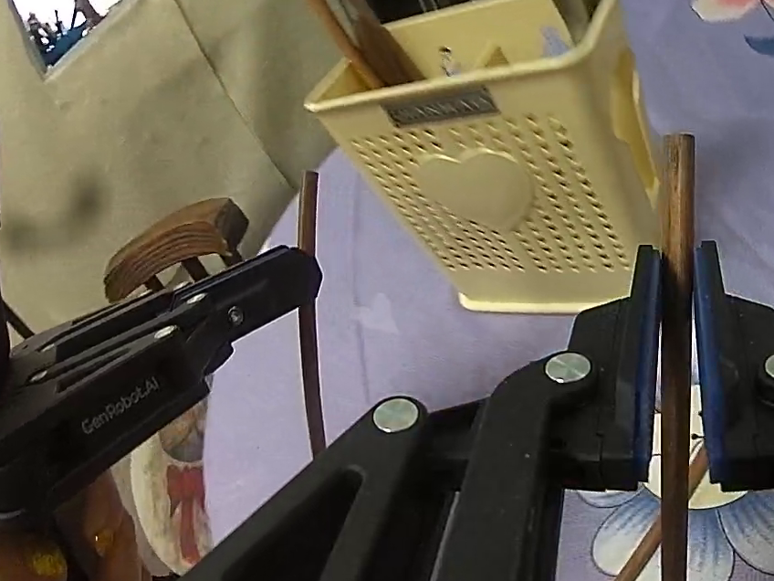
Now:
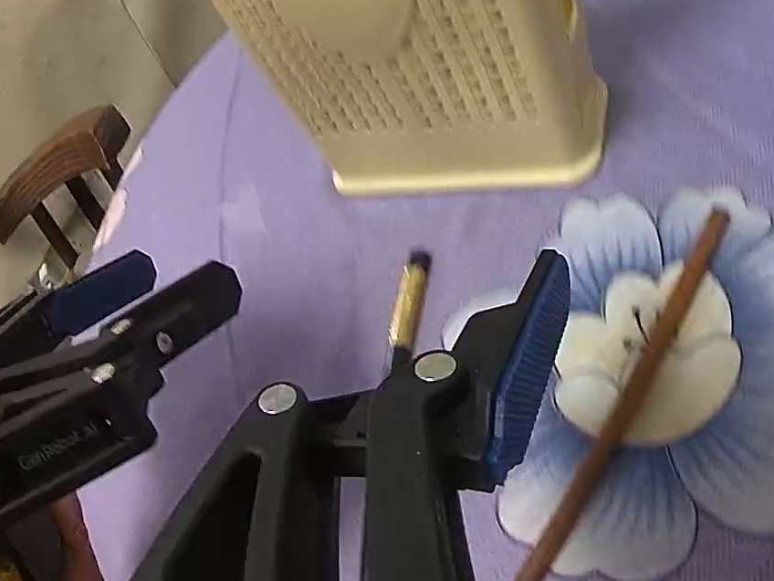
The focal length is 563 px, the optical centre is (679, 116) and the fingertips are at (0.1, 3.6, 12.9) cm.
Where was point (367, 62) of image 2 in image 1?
[494, 229]
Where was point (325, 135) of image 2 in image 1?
[455, 268]
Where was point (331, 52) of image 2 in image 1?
[465, 219]
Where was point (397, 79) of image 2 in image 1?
[518, 240]
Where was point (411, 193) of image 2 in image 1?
[527, 313]
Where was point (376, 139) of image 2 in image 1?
[498, 274]
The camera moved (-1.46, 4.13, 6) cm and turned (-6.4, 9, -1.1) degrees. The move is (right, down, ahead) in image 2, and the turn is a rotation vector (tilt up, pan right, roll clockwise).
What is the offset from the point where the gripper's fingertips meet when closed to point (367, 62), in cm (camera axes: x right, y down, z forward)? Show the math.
Match in image 1: (494, 229)
Lens distortion: too large to triangulate
Depth ≈ 17.4 cm
Right of the camera ≈ -10.9 cm
Down from the camera ≈ -1.9 cm
Offset = (right, down, depth) - fingertips = (-10.9, -1.9, 17.4) - (0.1, 3.6, 12.9) = (-11.0, -5.5, 4.5) cm
Would closing now pinch that exact spot? no
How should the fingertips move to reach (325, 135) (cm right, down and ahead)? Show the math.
Match in image 1: (455, 268)
Lens distortion: too large to triangulate
Depth ≈ 20.5 cm
Right of the camera ≈ -15.0 cm
Down from the camera ≈ 0.8 cm
Offset = (right, down, depth) - fingertips = (-15.0, 0.8, 20.5) - (0.1, 3.6, 12.9) = (-15.1, -2.8, 7.6) cm
Would closing now pinch that exact spot? no
